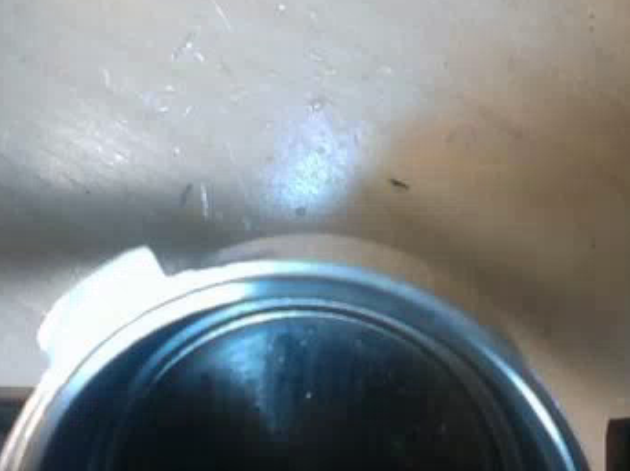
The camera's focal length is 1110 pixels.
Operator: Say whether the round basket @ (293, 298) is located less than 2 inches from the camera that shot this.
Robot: no
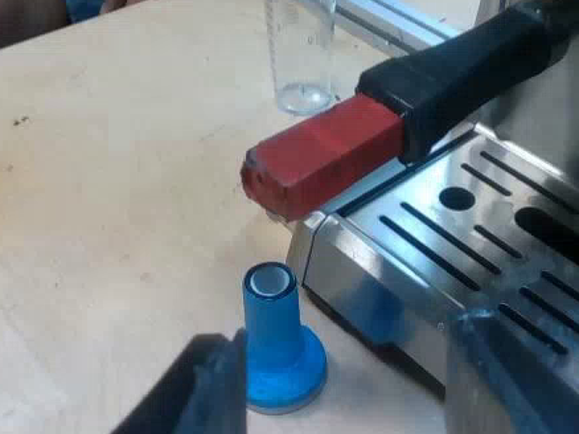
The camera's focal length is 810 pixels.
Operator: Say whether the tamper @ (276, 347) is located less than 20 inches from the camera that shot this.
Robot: yes
